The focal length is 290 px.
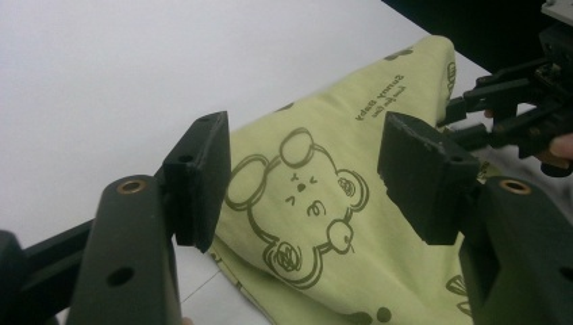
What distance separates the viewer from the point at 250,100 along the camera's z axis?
25.2 cm

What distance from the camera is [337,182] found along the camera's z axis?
0.661 feet

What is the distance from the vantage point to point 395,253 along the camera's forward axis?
0.184m

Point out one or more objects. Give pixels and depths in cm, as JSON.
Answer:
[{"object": "garment", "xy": [318, 203], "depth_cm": 18.5}]

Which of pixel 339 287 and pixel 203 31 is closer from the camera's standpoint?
pixel 339 287

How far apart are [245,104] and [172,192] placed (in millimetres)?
178

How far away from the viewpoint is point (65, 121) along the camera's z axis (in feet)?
0.613

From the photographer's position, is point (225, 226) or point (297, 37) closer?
point (225, 226)

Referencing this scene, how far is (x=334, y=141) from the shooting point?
8.82 inches

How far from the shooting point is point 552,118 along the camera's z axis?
0.220 metres

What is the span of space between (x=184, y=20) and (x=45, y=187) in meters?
0.210

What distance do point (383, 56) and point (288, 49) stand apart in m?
0.137

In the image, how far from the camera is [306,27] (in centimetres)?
36.5

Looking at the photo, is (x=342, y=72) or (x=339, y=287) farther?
(x=342, y=72)

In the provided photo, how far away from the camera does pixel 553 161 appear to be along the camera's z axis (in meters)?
0.264

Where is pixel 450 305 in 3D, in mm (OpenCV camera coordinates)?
(99, 86, 176)

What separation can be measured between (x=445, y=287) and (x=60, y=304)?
0.636 ft

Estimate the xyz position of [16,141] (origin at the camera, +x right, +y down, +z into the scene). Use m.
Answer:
(-0.157, -0.012, 0.170)
